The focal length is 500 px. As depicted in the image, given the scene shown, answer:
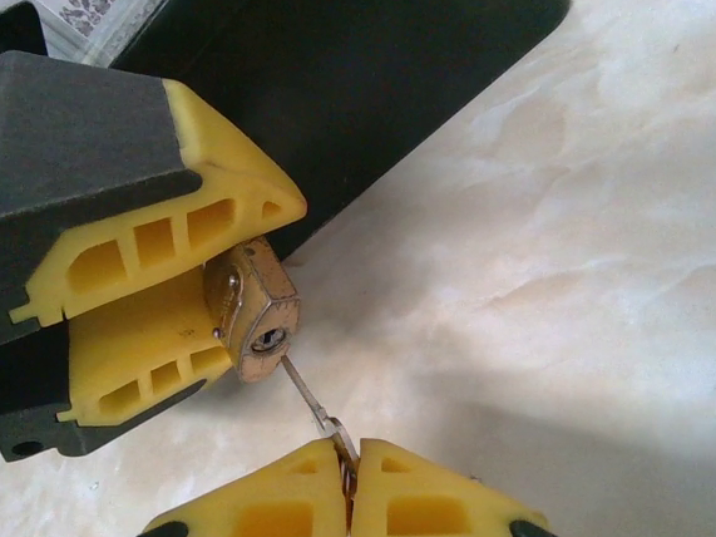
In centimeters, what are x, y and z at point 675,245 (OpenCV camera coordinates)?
(6.3, -0.5, 10.0)

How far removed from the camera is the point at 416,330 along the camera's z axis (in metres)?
0.132

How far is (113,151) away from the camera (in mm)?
87

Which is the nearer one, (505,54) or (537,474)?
(537,474)

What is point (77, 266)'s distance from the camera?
0.088 metres

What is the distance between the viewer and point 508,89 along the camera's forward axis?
0.506 feet

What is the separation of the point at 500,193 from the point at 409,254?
1.22 inches

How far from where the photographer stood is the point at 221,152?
0.098m

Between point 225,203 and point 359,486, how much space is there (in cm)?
6.3

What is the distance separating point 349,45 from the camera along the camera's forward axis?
0.139 metres

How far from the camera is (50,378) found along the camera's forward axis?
0.106 m

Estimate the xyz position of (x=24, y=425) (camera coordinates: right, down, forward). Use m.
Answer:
(-0.074, 0.035, 0.105)

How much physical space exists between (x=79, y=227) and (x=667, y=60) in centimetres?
13.5

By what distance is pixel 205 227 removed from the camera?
104 millimetres

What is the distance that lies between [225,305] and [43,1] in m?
0.771

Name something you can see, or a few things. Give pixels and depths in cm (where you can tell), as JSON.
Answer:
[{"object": "pale marbled counter", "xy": [592, 265], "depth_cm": 10.9}, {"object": "padlock", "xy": [256, 313], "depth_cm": 10.5}, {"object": "key", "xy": [317, 412]}, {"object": "dark tin box", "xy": [366, 64], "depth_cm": 14.5}]

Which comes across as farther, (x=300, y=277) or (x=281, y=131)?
(x=300, y=277)

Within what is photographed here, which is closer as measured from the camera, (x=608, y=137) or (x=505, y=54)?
(x=608, y=137)
